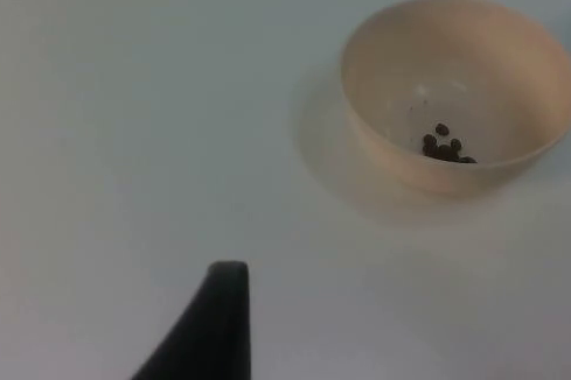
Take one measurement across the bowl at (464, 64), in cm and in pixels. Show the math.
Real size ≈ 14.4 cm
Edges: (354, 125), (567, 54)
Size in pixels = √((567 − 354)² + (125 − 54)²) = 225 px
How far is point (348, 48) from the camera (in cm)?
46.2
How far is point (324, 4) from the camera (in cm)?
59.5
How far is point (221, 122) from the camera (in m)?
0.51
